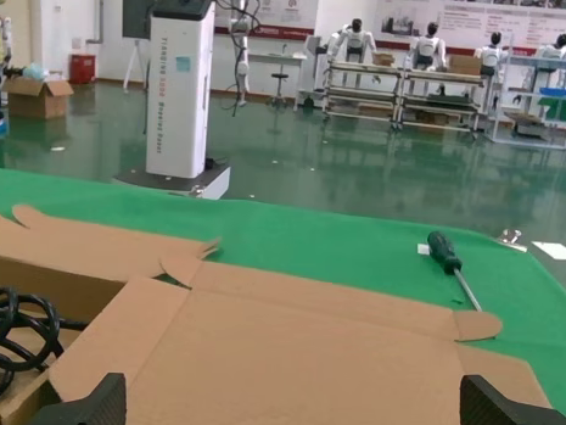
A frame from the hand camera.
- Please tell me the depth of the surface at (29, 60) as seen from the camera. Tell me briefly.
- About 6.15 m.
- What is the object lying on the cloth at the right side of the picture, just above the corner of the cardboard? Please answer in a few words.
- A screwdriver
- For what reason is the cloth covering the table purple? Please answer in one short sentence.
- The cloth covering the table is green, not purple.
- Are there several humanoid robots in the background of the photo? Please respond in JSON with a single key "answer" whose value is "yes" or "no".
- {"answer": "yes"}
